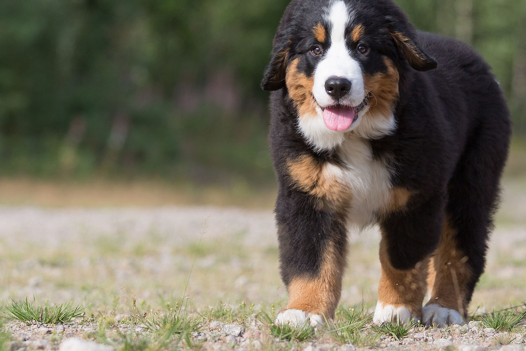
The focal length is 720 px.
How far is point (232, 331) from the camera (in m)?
3.699
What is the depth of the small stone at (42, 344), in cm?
327.7
